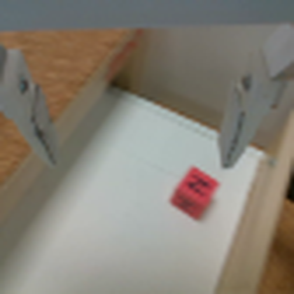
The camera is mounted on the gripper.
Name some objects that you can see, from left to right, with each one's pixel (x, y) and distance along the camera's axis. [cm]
red letter cube: [197, 190], 37.4 cm
wooden drawer: [243, 264], 30.8 cm

